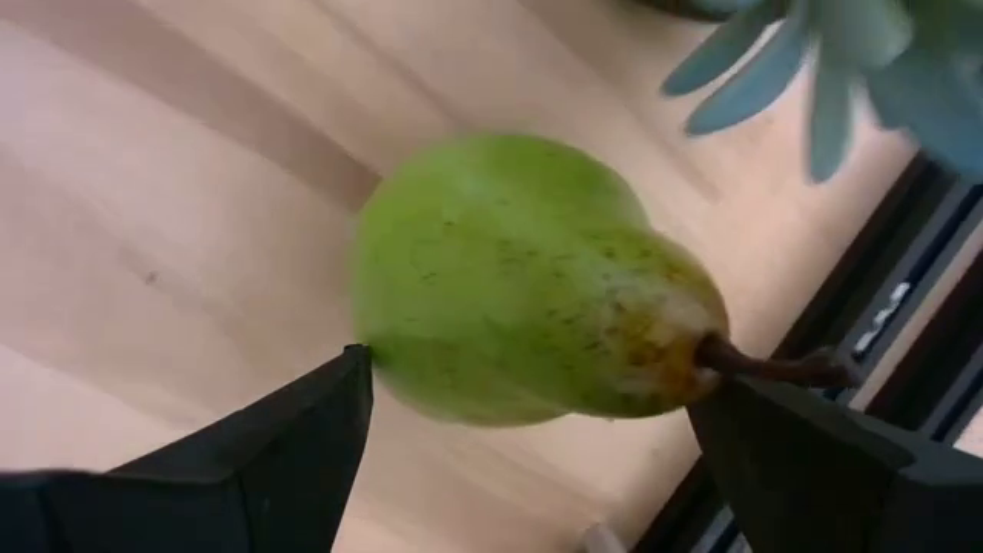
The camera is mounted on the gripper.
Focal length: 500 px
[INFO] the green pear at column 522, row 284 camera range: 8.6 centimetres
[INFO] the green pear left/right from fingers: left 0.5 centimetres
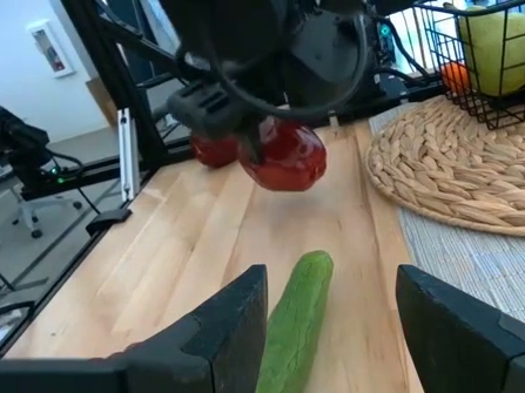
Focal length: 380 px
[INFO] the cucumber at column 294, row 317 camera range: 23.2 centimetres
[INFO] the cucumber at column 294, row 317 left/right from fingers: left 1.5 centimetres
